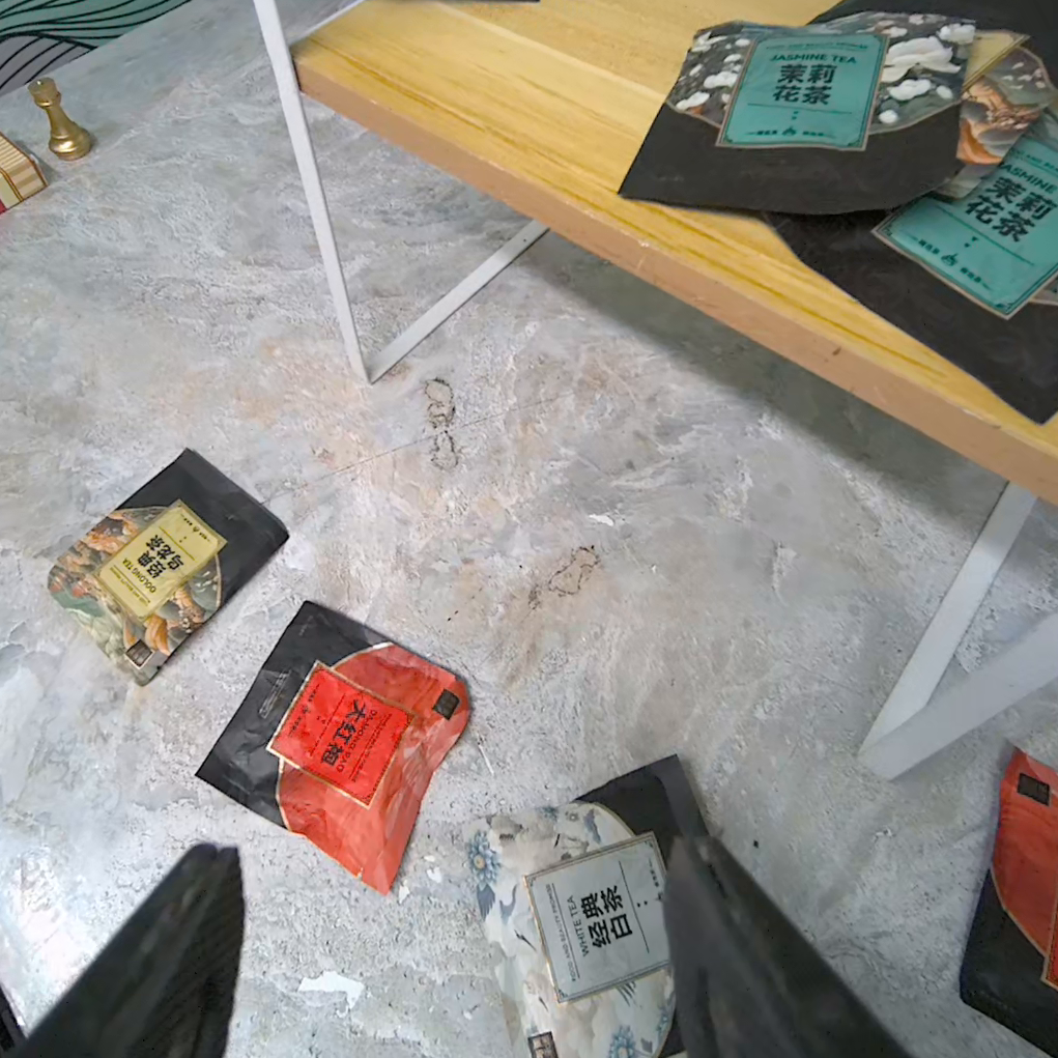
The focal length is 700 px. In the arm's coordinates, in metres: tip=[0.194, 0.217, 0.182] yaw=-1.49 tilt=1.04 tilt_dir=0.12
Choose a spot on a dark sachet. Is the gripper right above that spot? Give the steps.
Dark sachet: at (143, 580)
Spot straight below the gripper: (473, 933)
Error right in the image ≈ -0.148 m
Error up in the image ≈ 0.126 m
Image right, in the arm's axes = (cos(yaw), sin(yaw)) = (cos(-1.49), sin(-1.49)) = (0.081, -0.997)
Image up, in the arm's axes = (-sin(yaw), cos(yaw)) = (0.997, 0.081)
Move = error right × image right + error up × image up = -0.148 × (0.081, -0.997) + 0.126 × (0.997, 0.081) = (0.114, 0.158) m
New position = tip + move = (0.194, 0.217) + (0.114, 0.158) = (0.308, 0.375) m
Length of the move = √(0.114² + 0.158²) = 0.195 m
Lined up (within 0.02 m)? 0.195 ≥ 0.02, so no
